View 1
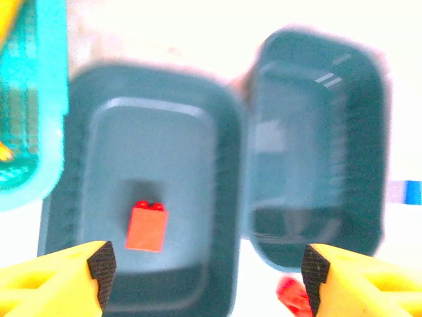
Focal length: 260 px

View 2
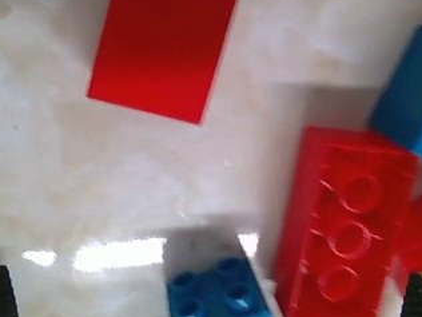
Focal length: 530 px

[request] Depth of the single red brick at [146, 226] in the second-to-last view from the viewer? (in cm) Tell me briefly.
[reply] Around 24.1 centimetres.
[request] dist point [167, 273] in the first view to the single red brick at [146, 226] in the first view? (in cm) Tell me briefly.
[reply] Approximately 6.9 centimetres.
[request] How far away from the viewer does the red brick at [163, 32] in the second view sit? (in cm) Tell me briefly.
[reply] I'd estimate 13.2 centimetres.
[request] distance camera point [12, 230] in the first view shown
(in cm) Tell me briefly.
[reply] I'd estimate 24.5 centimetres.
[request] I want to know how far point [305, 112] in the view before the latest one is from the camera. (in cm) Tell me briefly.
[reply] Its depth is about 32.8 centimetres.
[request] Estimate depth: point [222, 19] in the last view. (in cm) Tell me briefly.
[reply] It's 13.3 centimetres away.
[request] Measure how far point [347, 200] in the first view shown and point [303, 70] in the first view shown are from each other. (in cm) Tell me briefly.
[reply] Just about 17.1 centimetres.
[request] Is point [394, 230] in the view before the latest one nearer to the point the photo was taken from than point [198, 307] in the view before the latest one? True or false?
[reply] False.
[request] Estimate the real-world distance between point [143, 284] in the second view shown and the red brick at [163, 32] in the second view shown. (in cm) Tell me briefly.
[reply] Just about 9.7 centimetres.
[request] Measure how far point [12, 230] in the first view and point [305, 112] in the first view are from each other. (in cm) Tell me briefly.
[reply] It's about 34.6 centimetres.
